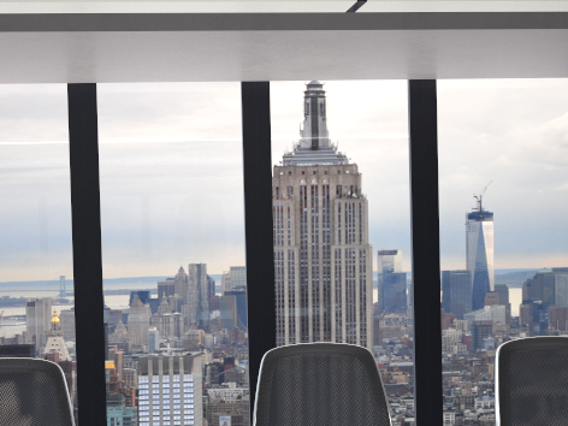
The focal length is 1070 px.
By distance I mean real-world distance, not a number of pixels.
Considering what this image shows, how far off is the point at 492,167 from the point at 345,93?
1.15 meters

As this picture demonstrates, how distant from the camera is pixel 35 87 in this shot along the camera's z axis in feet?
22.8

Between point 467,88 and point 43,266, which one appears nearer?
point 43,266

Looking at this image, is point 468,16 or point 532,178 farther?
point 532,178

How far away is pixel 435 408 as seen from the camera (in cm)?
735

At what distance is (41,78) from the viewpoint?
653 centimetres

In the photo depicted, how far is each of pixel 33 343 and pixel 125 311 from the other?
643 mm

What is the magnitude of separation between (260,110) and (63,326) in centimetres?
195

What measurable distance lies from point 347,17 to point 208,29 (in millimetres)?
684

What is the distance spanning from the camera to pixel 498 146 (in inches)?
294

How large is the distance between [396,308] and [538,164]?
1.41 m

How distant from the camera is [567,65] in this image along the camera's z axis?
6763 millimetres

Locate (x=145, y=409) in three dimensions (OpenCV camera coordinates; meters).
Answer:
(-0.93, 1.31, 7.02)

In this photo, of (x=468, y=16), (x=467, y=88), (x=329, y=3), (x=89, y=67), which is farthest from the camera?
(x=467, y=88)

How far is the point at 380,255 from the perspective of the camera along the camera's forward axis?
7.32 meters

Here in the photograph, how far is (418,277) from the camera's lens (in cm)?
735

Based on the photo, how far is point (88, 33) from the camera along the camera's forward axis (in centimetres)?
512

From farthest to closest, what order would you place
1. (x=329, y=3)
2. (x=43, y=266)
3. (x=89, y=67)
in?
(x=43, y=266) → (x=89, y=67) → (x=329, y=3)

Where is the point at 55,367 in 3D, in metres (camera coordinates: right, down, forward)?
(-0.76, 0.51, 3.49)

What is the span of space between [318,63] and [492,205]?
1884 mm

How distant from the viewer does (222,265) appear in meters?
7.13

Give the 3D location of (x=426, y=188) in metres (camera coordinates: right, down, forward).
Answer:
(0.97, -0.16, 7.37)

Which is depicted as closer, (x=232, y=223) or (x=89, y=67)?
(x=89, y=67)
